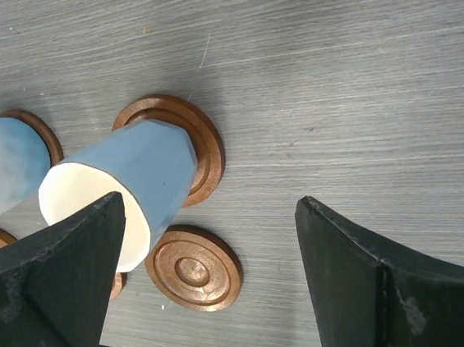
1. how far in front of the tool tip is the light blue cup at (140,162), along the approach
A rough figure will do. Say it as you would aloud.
Six centimetres
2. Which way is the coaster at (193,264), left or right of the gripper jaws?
Left
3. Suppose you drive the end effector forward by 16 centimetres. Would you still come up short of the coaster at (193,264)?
No
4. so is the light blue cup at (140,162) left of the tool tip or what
Yes
